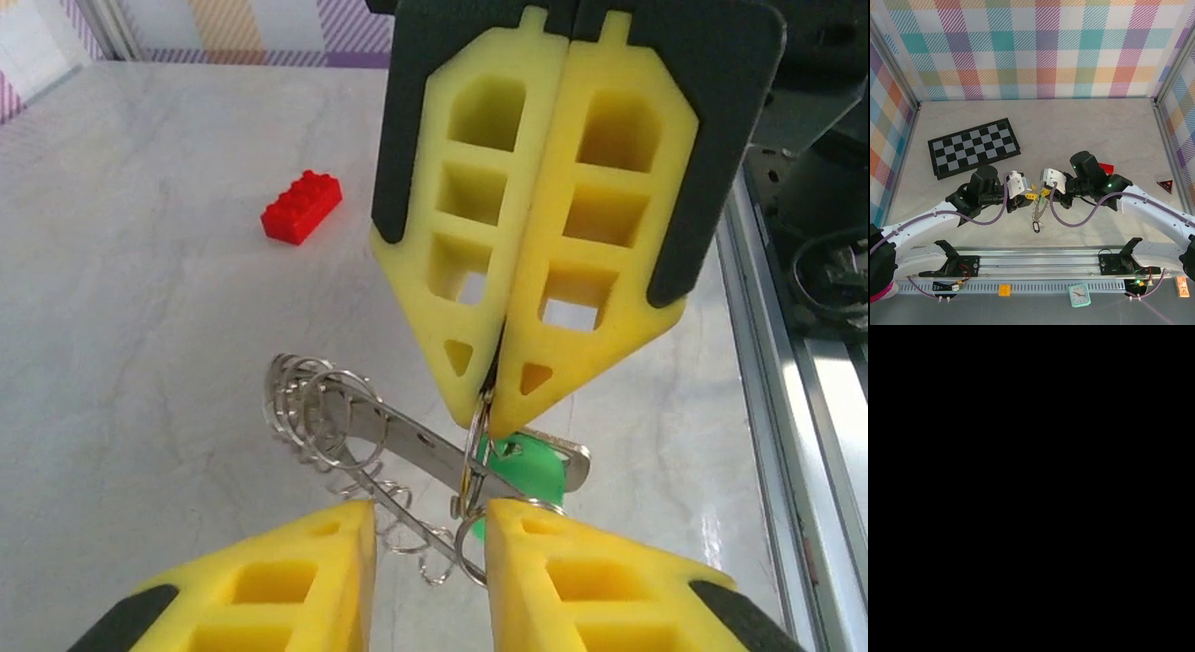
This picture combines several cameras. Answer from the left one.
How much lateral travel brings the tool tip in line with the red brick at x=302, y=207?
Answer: Left 93 mm.
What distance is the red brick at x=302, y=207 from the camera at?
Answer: 399 mm.
